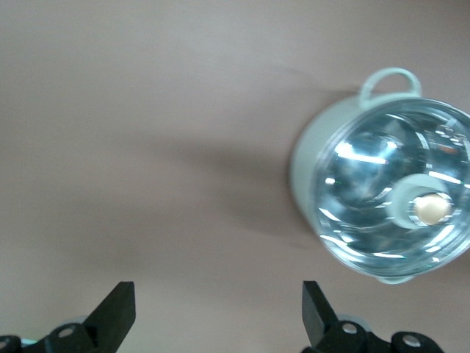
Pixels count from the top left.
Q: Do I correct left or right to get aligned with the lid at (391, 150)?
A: It's right for the lid at (391, 150).
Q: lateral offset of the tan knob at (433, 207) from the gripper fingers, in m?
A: About 0.223 m right, I think.
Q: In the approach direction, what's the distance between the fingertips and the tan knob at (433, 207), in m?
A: About 0.144 m along the axis.
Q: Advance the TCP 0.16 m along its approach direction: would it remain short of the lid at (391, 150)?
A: yes
